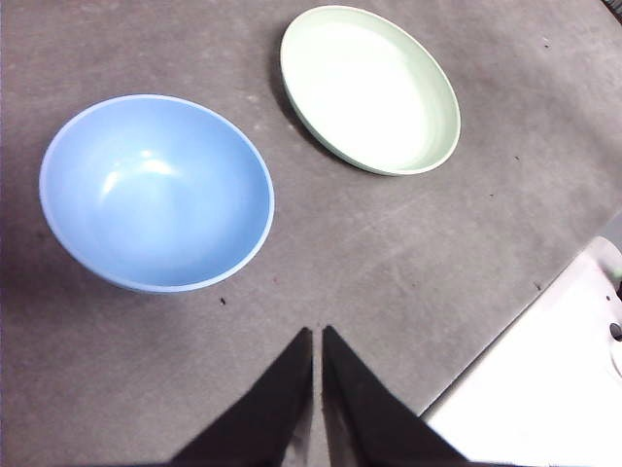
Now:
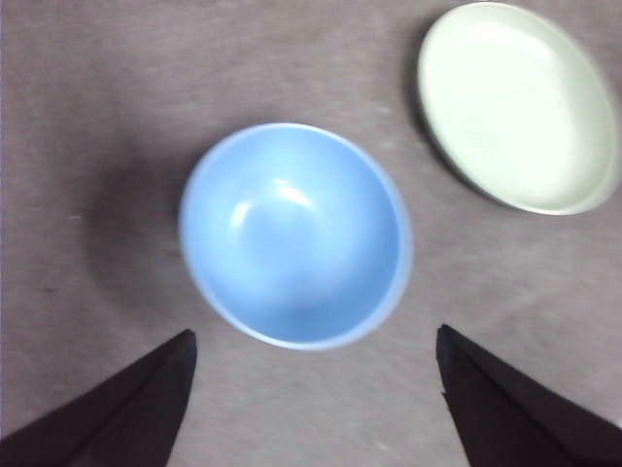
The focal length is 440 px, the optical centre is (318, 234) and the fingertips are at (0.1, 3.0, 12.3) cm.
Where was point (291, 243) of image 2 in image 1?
[161, 211]
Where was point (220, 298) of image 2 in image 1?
[87, 258]
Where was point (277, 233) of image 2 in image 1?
[146, 203]
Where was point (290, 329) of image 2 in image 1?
[162, 279]
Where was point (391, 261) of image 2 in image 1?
[261, 214]
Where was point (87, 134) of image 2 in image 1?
out of view
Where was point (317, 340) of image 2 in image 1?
[190, 283]
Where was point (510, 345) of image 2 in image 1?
[384, 291]
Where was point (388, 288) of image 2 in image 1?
[259, 236]
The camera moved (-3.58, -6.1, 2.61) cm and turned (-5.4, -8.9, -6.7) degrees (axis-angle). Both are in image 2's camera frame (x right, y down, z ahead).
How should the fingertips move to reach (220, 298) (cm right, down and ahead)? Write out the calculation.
In image 1: (87, 258)
Lens distortion: small
With the camera's turn undone = (87, 258) rotated by (5.4, 8.9, 6.7) degrees = (169, 195)
Disparity in y = 195 - 298 = -103 px
Pixels from centre = 195 - 234 = -39 px
Depth = (focal length * move down - pixels from centre * move ahead) / disparity = (440 * (-6.1) - (-39) * 2.61) / (-103) = (-2684 - (-101.79)) / (-103) = -2582.21 / (-103) = 25.1 cm
Right of the camera = (x - centre x) * depth / focal length = (220 - 318) * 25.1 / 440 = -5.6 cm
Down from the camera = (y - centre y) * depth / focal length = (298 - 234) * 25.1 / 440 = 3.7 cm
Offset = (right, down, depth) - fingertips = (-5.6, 3.7, 25.1) - (0.1, 3.0, 12.3) = (-5.7, 0.7, 12.8) cm
Between the fingers? no
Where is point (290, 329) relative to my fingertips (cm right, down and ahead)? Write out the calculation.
In image 1: (162, 279)
Lens distortion: small
With the camera's turn undone = (162, 279) rotated by (5.4, 8.9, 6.7) degrees = (234, 223)
Disparity in y = 223 - 329 = -106 px
Pixels from centre = 223 - 234 = -11 px
Depth = (focal length * move down - pixels from centre * move ahead) / disparity = (440 * (-6.1) - (-11) * 2.61) / (-106) = (-2684 - (-28.71)) / (-106) = -2655.29 / (-106) = 25.0 cm
Right of the camera = (x - centre x) * depth / focal length = (290 - 318) * 25.0 / 440 = -1.6 cm
Down from the camera = (y - centre y) * depth / focal length = (329 - 234) * 25.0 / 440 = 5.4 cm
Offset = (right, down, depth) - fingertips = (-1.6, 5.4, 25.0) - (0.1, 3.0, 12.3) = (-1.7, 2.4, 12.7) cm
Between the fingers? no
